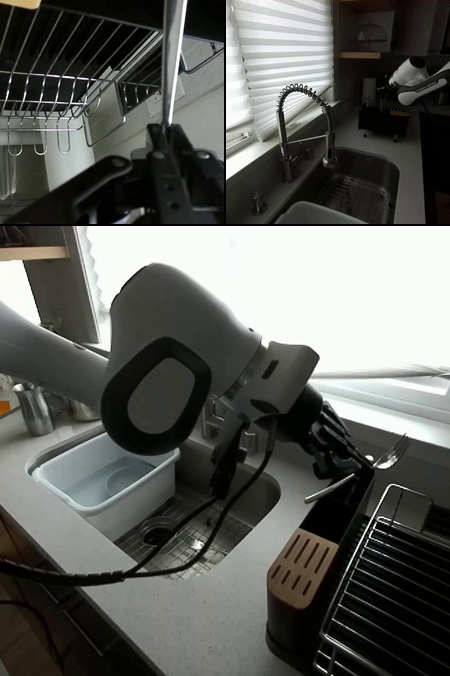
> How far into the scene is the fork at column 174, row 47, counting from the camera?
a: 14.2 cm
b: 27.7 cm
c: 53.9 cm
d: 7.3 cm
a
> distance from the fork at column 174, row 47 to the spot at column 125, row 140?
a: 37.9 cm
b: 67.3 cm
b
> Estimate the camera's range to the spot at column 80, row 83.
a: 82.0 cm
b: 47.8 cm
c: 27.8 cm
d: 16.2 cm
b
> Can you tell how far the spot at column 220, row 101 is from the camera?
a: 481.8 cm
b: 115.2 cm
c: 235.6 cm
d: 56.3 cm
d
